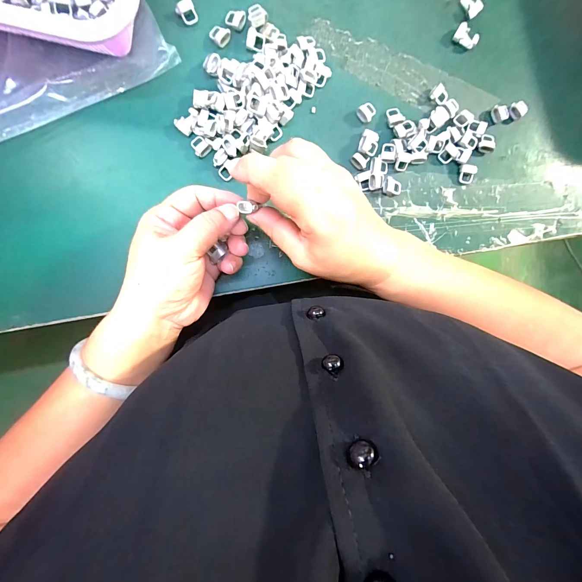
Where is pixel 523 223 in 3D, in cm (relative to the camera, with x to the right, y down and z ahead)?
(23.4, -6.8, 30.6)

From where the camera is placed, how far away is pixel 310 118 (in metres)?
0.286

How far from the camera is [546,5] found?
296 millimetres

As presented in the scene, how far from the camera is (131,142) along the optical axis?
274 millimetres

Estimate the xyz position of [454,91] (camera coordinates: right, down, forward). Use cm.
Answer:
(15.7, -19.2, 29.2)

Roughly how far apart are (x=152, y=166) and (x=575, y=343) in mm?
373

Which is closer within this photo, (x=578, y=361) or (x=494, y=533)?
(x=494, y=533)

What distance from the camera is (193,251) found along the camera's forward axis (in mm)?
205

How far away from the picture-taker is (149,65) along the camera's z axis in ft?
0.884

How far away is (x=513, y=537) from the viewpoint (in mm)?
107

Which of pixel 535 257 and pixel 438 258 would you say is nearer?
pixel 438 258

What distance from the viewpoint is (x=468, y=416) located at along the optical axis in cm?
13.8

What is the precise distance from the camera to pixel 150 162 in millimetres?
275

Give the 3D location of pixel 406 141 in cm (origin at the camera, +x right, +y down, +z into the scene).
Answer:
(10.8, -14.1, 28.6)

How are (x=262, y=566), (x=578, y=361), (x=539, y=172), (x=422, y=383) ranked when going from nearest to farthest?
(x=262, y=566) < (x=422, y=383) < (x=578, y=361) < (x=539, y=172)

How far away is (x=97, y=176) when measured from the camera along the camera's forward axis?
0.893 ft

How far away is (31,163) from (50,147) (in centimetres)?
2.1

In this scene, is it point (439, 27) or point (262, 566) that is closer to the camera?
point (262, 566)

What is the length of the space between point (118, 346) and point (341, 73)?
30.4 cm

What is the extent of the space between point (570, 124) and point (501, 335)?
0.799 feet

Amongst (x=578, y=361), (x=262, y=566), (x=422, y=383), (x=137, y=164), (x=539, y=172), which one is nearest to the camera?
(x=262, y=566)

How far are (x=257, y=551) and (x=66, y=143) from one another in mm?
331

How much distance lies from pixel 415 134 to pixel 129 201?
270 millimetres
